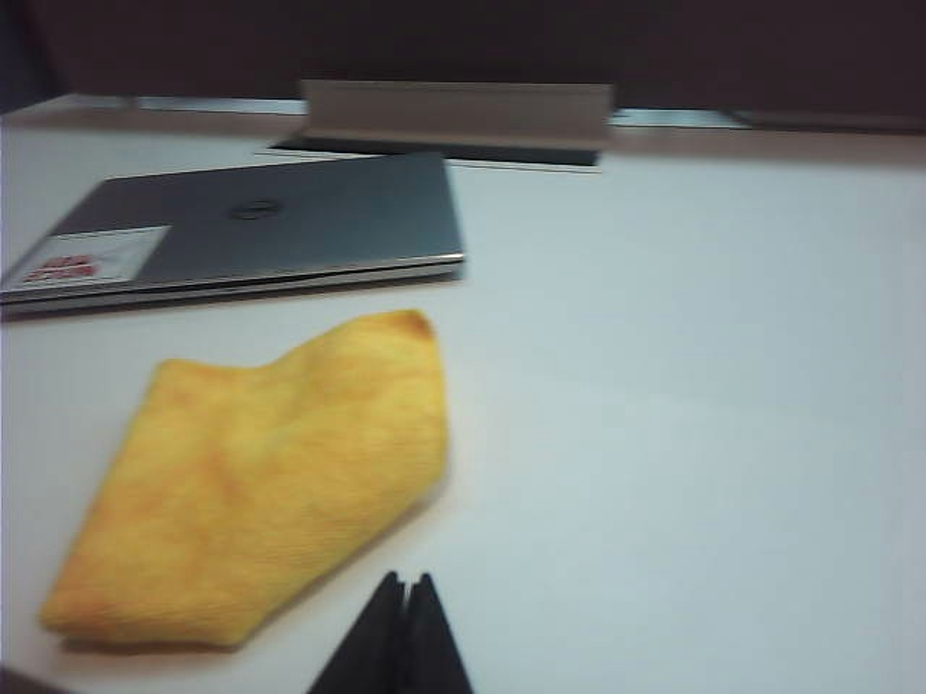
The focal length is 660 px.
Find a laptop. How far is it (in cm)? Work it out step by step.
Pixel: (217, 232)
Edges: (32, 249), (454, 211)
Size in the image = √((454 − 32)² + (249 − 211)²) = 424 px
Real size ≈ 31.9 cm
Depth = focal length × real size ÷ size in the image = 660 × 31.9 ÷ 424 = 49.7 cm
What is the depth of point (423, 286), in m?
0.453
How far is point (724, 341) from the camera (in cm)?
37.7
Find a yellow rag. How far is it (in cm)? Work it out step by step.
Pixel: (252, 476)
Edges: (81, 529), (444, 447)
Size in the image = √((444 − 81)² + (529 − 447)²) = 372 px
Real size ≈ 14.4 cm
Depth = focal length × real size ÷ size in the image = 660 × 14.4 ÷ 372 = 25.5 cm
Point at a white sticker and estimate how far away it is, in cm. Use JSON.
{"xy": [107, 256], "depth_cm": 47.7}
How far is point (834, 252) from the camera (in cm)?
46.0
